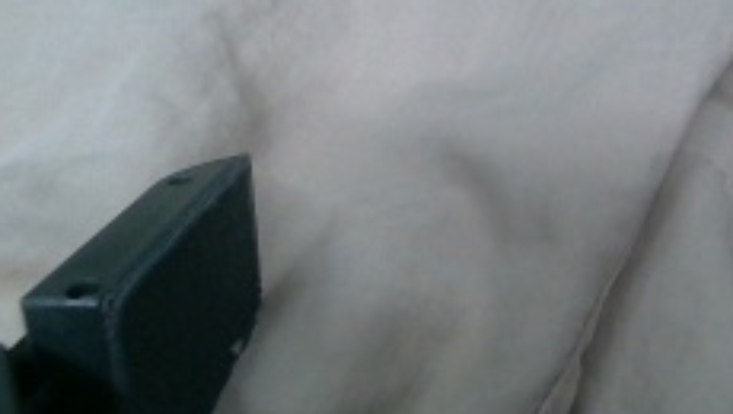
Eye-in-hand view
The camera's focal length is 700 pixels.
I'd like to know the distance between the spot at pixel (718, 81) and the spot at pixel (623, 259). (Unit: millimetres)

35

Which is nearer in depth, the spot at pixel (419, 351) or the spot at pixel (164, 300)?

spot at pixel (164, 300)

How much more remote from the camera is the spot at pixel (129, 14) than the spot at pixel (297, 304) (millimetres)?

48

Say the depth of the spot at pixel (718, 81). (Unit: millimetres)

104

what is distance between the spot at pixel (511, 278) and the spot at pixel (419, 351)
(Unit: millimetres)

17

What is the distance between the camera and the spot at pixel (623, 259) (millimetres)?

96

